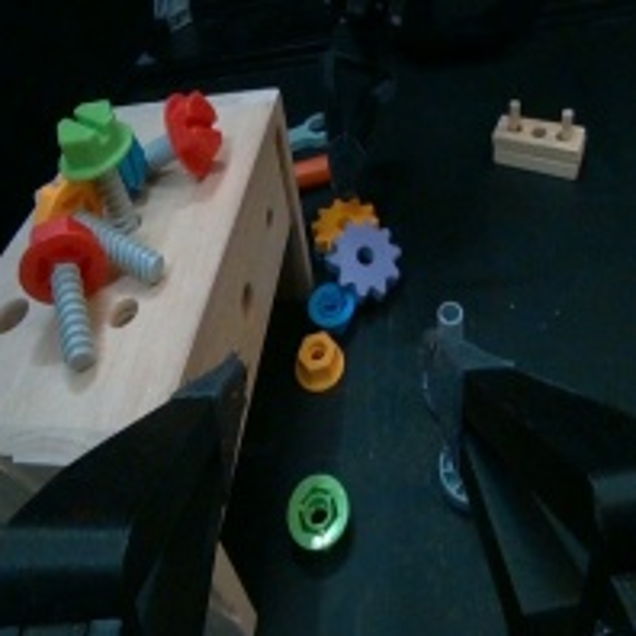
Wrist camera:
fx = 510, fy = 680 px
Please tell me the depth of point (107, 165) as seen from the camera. ~21.9 centimetres.
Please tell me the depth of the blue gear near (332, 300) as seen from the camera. ~37.4 centimetres.
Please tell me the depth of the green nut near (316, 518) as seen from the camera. ~28.3 centimetres.
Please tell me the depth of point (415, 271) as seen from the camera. ~38.8 centimetres.
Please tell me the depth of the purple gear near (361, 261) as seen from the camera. ~39.5 centimetres.
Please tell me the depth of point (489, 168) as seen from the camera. ~44.2 centimetres.
